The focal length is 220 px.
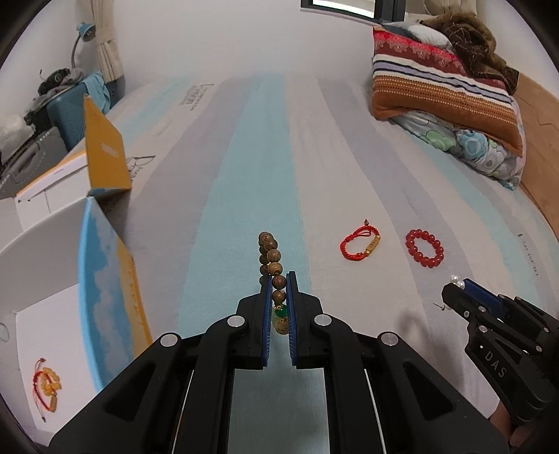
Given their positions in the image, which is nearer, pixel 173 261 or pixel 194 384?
pixel 194 384

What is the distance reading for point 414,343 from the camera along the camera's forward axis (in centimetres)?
19.1

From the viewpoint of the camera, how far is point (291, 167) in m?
0.405

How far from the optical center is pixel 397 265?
26.2 centimetres

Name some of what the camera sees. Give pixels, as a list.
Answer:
- red-and-yellow charm bracelet (47, 384)
- wooden bead bracelet (271, 260)

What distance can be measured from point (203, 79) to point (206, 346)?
3.687ft

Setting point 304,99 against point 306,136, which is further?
point 304,99

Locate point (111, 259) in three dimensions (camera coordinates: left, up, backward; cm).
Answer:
(16.9, -3.0, -16.8)

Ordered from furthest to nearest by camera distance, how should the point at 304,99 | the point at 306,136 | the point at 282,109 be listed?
the point at 304,99 → the point at 282,109 → the point at 306,136

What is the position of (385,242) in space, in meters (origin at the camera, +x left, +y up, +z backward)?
(-0.157, -0.019, -0.288)

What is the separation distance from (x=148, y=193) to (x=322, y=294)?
337 millimetres

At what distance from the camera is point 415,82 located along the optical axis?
504 mm

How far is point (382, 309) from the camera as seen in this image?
0.222 meters

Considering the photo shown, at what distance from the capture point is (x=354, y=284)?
24.2 centimetres

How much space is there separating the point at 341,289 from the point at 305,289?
43 millimetres

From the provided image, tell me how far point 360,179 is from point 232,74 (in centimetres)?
90.4

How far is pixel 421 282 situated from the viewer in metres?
0.245

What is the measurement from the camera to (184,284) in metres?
0.232
